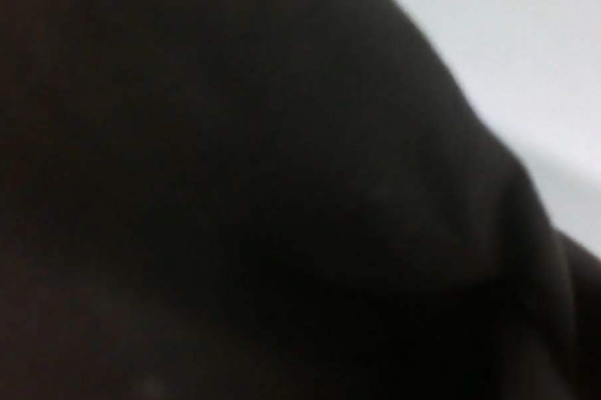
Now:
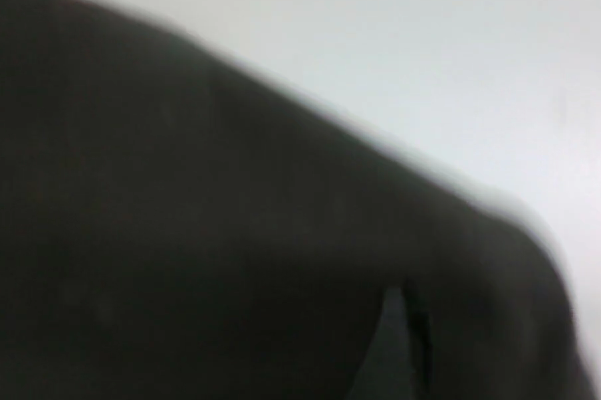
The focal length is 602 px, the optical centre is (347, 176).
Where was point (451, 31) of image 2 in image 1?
out of view
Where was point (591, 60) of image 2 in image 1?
out of view
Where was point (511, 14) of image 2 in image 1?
out of view
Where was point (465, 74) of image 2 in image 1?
out of view
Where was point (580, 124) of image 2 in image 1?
out of view
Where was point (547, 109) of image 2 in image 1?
out of view
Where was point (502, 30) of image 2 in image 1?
out of view
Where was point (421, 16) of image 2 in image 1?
out of view
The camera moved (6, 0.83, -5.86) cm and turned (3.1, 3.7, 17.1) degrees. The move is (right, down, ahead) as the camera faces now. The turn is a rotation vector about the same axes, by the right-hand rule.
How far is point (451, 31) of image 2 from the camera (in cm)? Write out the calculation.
In image 1: out of view, so can't triangulate
Estimated depth ≈ 19.9 cm
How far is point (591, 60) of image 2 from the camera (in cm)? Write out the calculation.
In image 1: out of view, so can't triangulate
Estimated depth ≈ 20.5 cm
